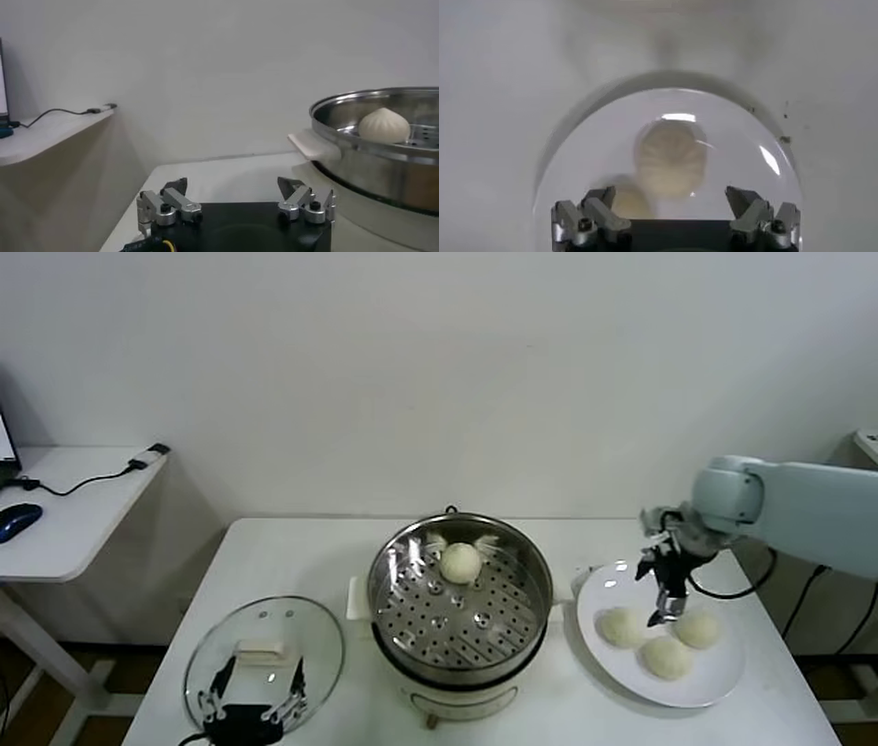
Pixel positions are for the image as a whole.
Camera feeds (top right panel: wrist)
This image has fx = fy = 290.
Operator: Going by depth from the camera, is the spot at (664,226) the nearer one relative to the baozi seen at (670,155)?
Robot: Yes
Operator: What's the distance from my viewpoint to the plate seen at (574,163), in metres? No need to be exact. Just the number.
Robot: 0.33
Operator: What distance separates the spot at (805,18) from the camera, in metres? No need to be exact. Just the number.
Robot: 0.37
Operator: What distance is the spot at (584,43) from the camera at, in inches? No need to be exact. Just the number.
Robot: 13
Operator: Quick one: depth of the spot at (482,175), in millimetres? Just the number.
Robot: 332
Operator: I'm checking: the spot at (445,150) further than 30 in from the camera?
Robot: No
